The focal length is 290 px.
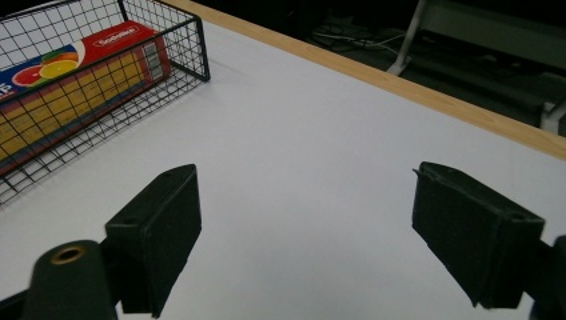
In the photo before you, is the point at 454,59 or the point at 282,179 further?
the point at 454,59

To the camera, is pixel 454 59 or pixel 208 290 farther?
pixel 454 59

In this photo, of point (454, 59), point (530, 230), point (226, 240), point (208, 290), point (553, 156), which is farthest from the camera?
point (454, 59)

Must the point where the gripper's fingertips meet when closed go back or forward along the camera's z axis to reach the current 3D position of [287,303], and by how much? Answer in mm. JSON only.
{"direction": "forward", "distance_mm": 88}

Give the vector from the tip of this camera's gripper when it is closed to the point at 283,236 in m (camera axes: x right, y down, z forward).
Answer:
(-0.008, 0.055, 0.120)

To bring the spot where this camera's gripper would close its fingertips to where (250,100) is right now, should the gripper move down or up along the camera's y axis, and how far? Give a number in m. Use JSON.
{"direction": "up", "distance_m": 0.076}

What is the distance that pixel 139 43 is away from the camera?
260mm

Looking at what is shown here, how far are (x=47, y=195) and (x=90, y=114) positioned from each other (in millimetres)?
89

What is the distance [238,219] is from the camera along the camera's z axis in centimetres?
24.0

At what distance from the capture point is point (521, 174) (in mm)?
290

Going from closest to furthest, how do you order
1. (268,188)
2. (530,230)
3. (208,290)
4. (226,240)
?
(530,230) < (208,290) < (226,240) < (268,188)

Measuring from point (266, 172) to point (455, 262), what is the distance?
0.677 ft

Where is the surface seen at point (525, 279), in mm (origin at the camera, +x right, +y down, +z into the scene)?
(54, 27, 64)

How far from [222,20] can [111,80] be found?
0.26 m

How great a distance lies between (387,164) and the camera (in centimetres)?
28.9

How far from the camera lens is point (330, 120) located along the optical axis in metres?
0.33

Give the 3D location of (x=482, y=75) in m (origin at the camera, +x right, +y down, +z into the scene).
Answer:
(1.241, -0.525, 1.786)

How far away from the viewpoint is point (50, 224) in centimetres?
22.6

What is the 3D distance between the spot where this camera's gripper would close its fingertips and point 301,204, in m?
0.14

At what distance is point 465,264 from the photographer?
7.4cm

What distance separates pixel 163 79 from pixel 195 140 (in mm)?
113

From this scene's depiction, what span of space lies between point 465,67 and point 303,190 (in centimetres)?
204.4

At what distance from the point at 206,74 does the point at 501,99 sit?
186.8 cm

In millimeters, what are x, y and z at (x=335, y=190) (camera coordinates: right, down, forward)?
(49, 28, 265)

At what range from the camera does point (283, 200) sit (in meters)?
0.25

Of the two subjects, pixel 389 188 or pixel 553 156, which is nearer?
pixel 389 188

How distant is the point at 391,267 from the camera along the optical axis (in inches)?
8.70
